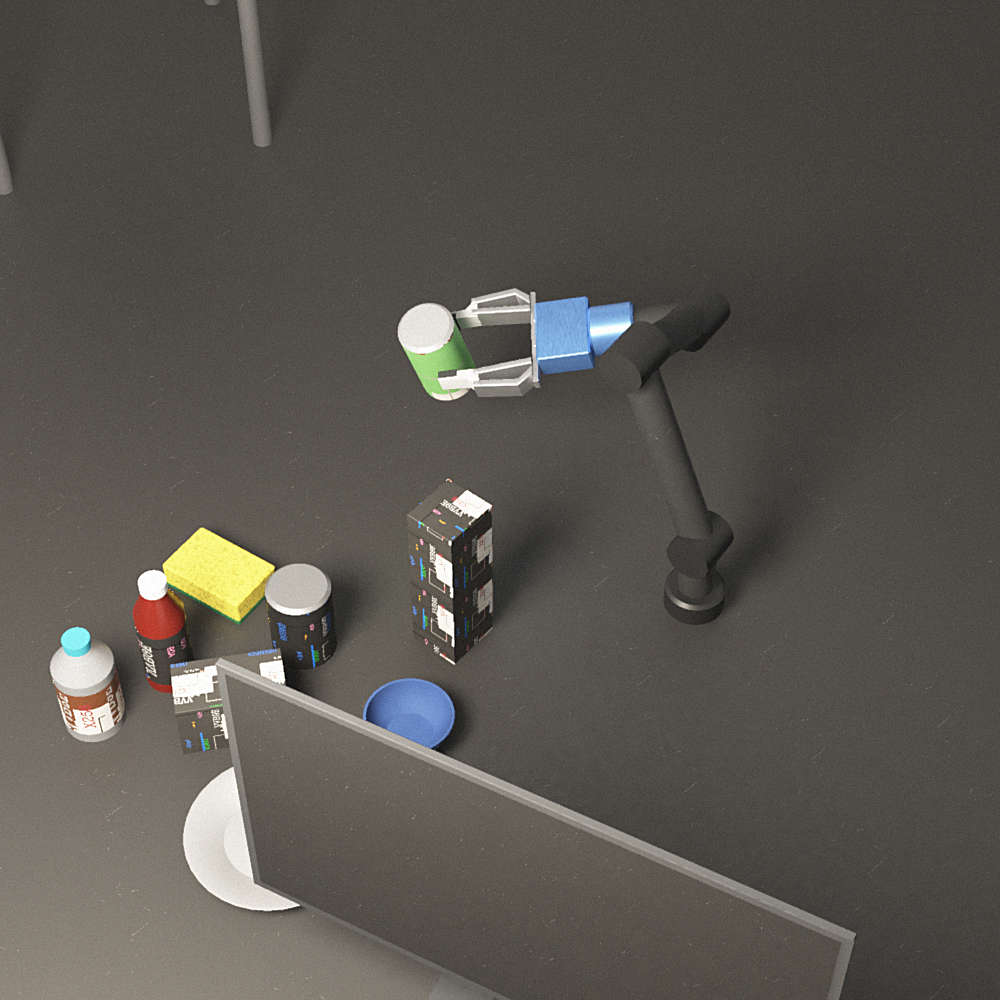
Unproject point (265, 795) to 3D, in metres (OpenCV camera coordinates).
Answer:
(-0.211, 0.266, 1.771)

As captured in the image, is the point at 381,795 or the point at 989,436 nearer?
the point at 381,795

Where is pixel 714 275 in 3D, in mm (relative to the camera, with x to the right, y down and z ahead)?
(295, -309, 2701)

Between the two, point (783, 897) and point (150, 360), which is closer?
point (783, 897)

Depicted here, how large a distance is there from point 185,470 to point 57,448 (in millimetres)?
170

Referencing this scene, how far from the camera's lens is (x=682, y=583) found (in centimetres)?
226.7

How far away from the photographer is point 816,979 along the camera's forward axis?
1.537m

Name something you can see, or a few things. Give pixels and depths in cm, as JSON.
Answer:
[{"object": "bowl", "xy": [412, 711], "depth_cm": 220.1}]

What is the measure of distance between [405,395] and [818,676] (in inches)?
26.16

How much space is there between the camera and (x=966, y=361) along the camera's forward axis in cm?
258.7

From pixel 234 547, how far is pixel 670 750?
0.569m

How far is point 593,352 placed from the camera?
2250mm

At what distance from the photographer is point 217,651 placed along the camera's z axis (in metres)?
2.265

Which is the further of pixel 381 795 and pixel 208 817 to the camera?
pixel 208 817

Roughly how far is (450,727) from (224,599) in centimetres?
32.1

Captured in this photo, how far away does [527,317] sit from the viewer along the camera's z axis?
2.289 meters

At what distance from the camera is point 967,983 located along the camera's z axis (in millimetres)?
1982

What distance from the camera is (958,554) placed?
236.3 cm
